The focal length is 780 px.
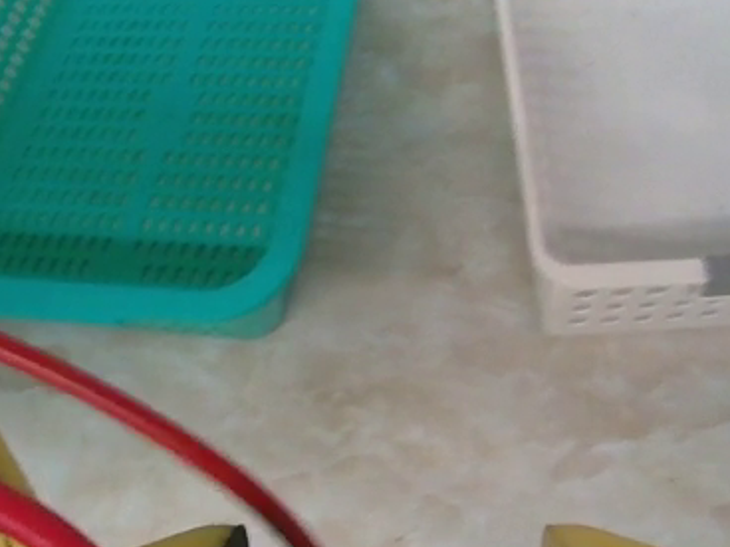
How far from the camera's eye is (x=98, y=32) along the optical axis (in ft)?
1.686

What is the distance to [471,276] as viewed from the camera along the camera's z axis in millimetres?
397

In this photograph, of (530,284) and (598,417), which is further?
(530,284)

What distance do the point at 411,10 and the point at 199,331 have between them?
0.248 metres

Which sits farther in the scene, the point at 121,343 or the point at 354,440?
the point at 121,343

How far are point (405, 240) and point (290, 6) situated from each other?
192mm

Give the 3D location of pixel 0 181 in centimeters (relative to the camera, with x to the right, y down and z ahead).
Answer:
(-21.3, -5.4, 46.2)

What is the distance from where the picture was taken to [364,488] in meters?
0.352

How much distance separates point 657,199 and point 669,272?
0.121 metres

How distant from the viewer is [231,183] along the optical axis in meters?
0.440

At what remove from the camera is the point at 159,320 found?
0.289 m

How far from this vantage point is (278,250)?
0.294 meters

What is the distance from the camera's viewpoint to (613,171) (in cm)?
41.3

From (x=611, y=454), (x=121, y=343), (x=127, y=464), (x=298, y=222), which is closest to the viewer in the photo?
(x=298, y=222)

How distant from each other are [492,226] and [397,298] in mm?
64

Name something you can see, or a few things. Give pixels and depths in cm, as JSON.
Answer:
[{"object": "marbled desk", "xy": [548, 438], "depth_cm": 35.2}]

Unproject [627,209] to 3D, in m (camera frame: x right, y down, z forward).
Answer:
(0.137, -0.034, 0.401)

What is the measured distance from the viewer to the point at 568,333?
36.9cm
